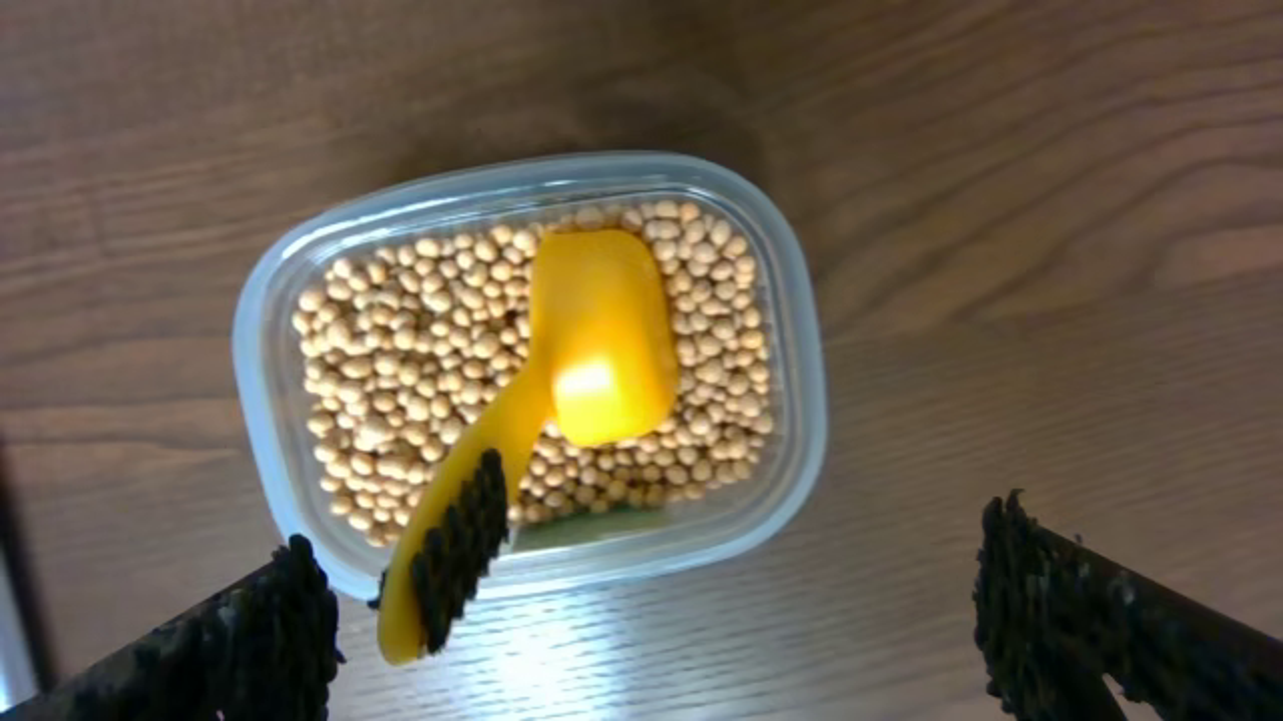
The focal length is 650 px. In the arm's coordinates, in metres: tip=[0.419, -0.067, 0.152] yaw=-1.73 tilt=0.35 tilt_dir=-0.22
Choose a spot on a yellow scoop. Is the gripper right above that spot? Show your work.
Yellow scoop: pixel (594, 381)
Spot straight below the gripper: (629, 443)
Error right in the image ≈ -0.010 m
Error up in the image ≈ 0.023 m
Image right, in the arm's axes = (cos(yaw), sin(yaw)) = (cos(-1.73), sin(-1.73)) = (-0.159, -0.987)
Image up, in the arm's axes = (-sin(yaw), cos(yaw)) = (0.987, -0.159)
Move = error right * image right + error up * image up = -0.010 * (-0.159, -0.987) + 0.023 * (0.987, -0.159) = (0.024, 0.006) m
Goal = tip + move = (0.419, -0.067) + (0.024, 0.006) = (0.443, -0.061) m
Length of the move = sqrt(0.024^2 + 0.006^2) = 0.025 m
Lined up (within 0.02 m)? 0.025 >= 0.02, so no
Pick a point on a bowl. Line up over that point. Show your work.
Bowl: pixel (622, 543)
Spot straight below the gripper: (629, 443)
Error right in the image ≈ -0.002 m
Error up in the image ≈ -0.026 m
Image right, in the arm's axes = (cos(yaw), sin(yaw)) = (cos(-1.73), sin(-1.73)) = (-0.159, -0.987)
Image up, in the arm's axes = (-sin(yaw), cos(yaw)) = (0.987, -0.159)
Move = error right * image right + error up * image up = -0.002 * (-0.159, -0.987) + (-0.026) * (0.987, -0.159) = (-0.025, 0.006) m
Goal = tip + move = (0.419, -0.067) + (-0.025, 0.006) = (0.394, -0.061) m
Length of the move = sqrt((-0.025)^2 + 0.006^2) = 0.026 m
Lined up to begin with (within 0.02 m)? 0.026 >= 0.02, so no
